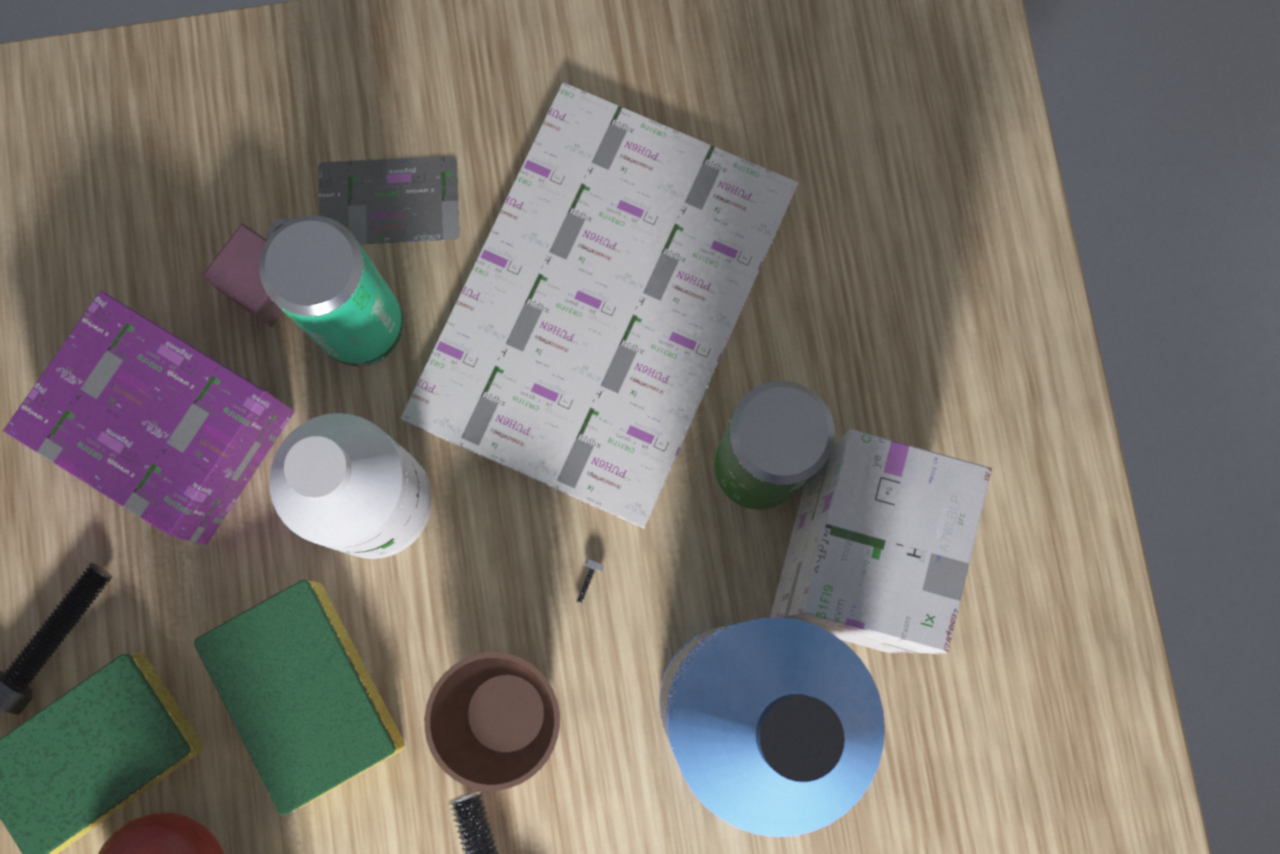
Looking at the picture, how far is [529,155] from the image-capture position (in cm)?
81.9

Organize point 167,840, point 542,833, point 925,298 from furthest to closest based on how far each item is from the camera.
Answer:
point 925,298 → point 542,833 → point 167,840

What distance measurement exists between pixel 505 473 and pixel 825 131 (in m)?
0.292

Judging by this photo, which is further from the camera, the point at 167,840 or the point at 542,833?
the point at 542,833

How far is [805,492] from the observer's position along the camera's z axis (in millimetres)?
778

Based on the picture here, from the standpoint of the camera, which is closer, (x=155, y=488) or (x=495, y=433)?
(x=155, y=488)

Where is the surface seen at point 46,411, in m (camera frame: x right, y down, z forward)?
(-0.327, -0.009, 0.733)

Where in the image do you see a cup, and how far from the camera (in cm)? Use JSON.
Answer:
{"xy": [492, 721], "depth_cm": 76.9}

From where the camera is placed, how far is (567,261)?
31.80 inches

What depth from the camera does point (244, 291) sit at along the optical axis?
77.3 centimetres

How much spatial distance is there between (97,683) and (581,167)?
1.347ft

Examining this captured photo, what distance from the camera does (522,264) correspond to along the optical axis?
80.7cm

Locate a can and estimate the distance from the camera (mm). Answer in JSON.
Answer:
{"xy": [773, 444], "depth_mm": 665}

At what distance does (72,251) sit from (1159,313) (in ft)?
4.200

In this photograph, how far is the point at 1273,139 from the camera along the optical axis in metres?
1.671

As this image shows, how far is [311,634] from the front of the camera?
29.26 inches

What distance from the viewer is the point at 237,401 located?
0.735 m

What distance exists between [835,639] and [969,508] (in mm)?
127

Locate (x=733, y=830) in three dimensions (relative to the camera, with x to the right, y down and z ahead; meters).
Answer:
(0.054, 0.231, 0.764)
